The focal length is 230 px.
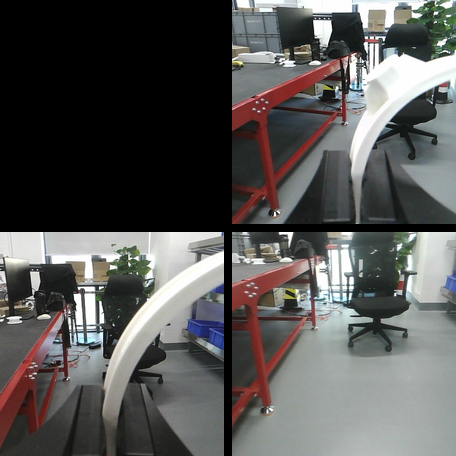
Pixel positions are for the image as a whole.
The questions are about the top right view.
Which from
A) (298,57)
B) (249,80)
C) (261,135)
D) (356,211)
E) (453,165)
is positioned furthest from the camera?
(298,57)

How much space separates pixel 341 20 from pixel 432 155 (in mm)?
1633

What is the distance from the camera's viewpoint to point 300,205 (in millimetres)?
78

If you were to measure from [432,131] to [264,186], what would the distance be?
5.470 ft

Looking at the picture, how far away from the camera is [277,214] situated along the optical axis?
145.9cm

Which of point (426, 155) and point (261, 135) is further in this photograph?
point (426, 155)

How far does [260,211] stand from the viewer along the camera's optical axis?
4.900ft

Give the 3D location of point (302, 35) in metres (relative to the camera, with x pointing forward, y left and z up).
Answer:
(2.039, 0.361, 0.673)

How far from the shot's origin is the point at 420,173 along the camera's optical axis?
1770 mm

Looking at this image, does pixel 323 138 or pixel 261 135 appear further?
pixel 323 138

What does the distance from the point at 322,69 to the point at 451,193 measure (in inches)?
51.67

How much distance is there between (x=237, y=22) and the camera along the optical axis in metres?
2.418

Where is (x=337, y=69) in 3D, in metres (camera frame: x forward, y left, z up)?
(2.180, 0.065, 0.403)

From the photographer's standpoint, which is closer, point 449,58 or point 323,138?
point 449,58

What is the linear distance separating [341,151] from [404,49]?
7.225ft

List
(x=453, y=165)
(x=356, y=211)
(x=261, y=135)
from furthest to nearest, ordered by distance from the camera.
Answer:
(x=453, y=165), (x=261, y=135), (x=356, y=211)

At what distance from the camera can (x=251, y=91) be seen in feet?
4.290

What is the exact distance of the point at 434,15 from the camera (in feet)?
9.616

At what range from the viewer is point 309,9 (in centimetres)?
208.8

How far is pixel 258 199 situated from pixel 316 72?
94.2cm

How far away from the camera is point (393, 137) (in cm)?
227.1

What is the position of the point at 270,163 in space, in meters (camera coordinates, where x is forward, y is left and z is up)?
(1.357, 0.412, -0.294)

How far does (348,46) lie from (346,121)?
2.617ft
